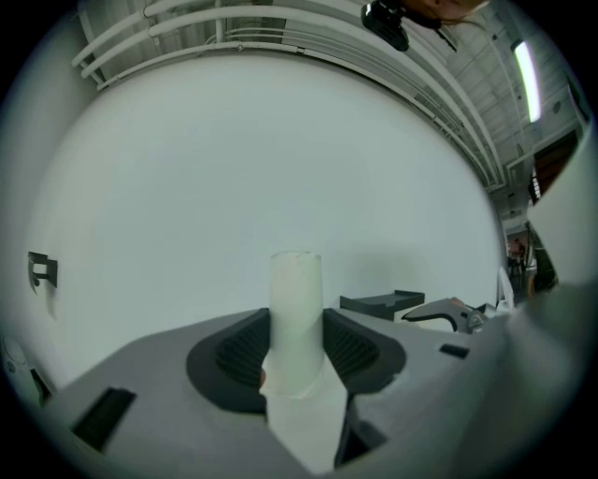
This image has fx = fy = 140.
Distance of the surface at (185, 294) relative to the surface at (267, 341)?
Roughly 21.8 cm.
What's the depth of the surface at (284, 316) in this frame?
Roughly 10.0 cm.
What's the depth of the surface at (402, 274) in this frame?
Roughly 32.4 cm.
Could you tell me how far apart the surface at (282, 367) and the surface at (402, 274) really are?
Roughly 37.1 cm.
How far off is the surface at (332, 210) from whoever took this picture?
Roughly 30.6 cm.
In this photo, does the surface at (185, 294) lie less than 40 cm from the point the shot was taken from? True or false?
True.
